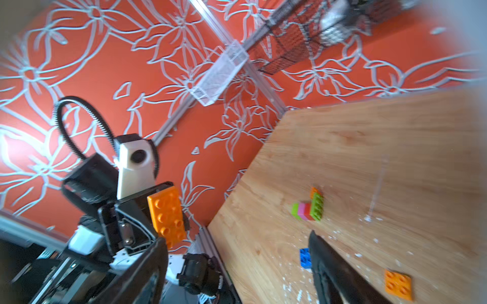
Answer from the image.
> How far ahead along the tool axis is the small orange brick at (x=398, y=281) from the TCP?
10.3 centimetres.
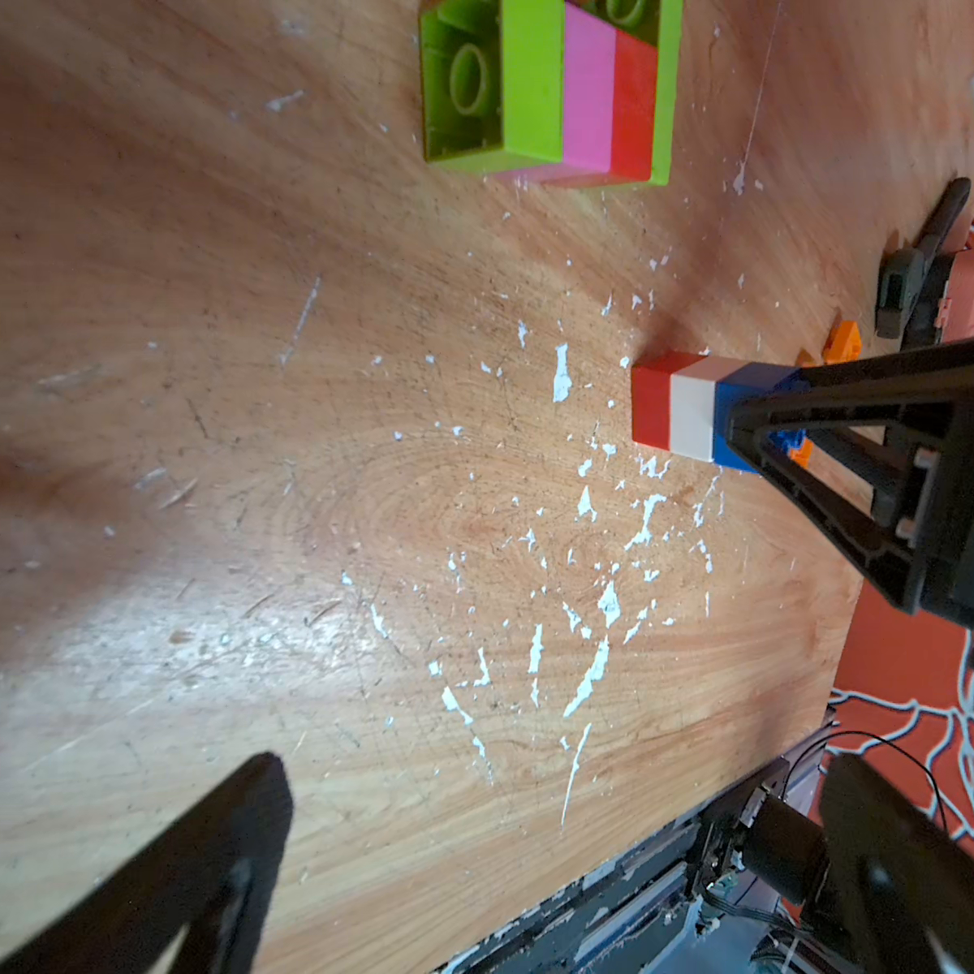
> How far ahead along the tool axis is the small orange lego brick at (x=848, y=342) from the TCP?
31.9 centimetres.
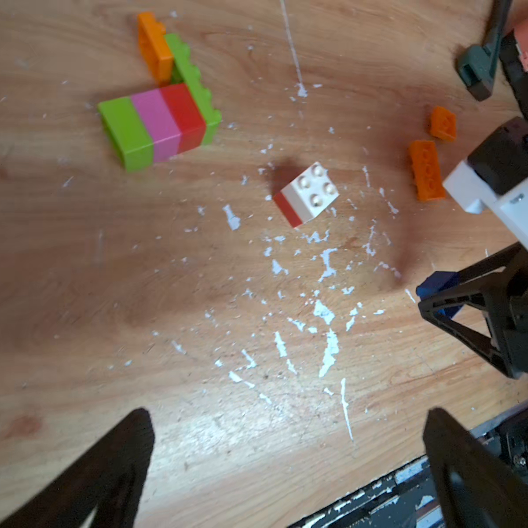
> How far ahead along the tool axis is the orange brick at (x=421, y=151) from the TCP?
28.1 centimetres.
